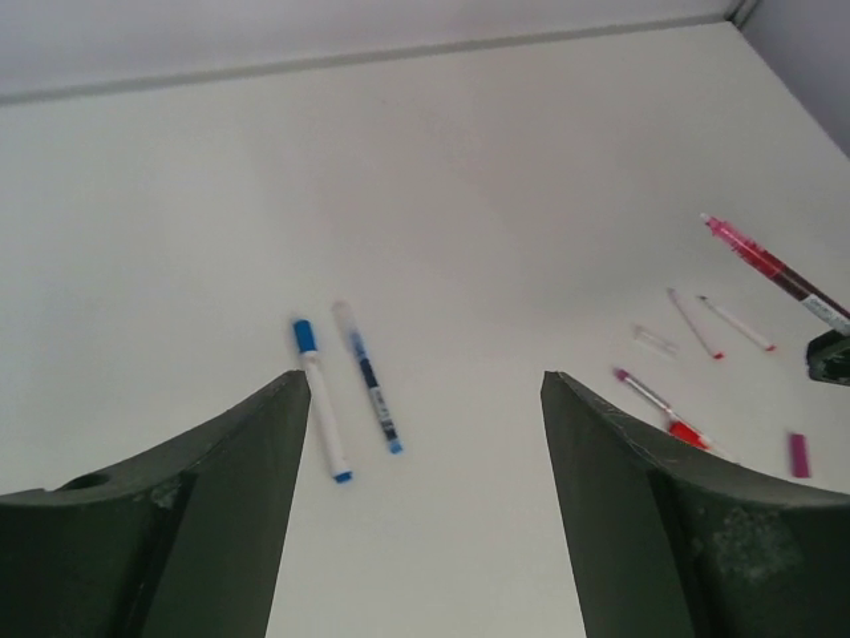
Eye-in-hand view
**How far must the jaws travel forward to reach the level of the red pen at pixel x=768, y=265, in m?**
Approximately 0.09 m

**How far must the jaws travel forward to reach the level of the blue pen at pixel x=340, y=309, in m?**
Approximately 0.23 m

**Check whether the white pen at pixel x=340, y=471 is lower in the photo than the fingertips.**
Yes

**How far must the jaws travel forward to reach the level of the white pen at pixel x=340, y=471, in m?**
Approximately 0.09 m

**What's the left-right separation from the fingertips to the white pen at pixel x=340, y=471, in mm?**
67 mm left

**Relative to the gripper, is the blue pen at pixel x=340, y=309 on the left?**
Yes

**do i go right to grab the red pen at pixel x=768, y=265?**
Yes

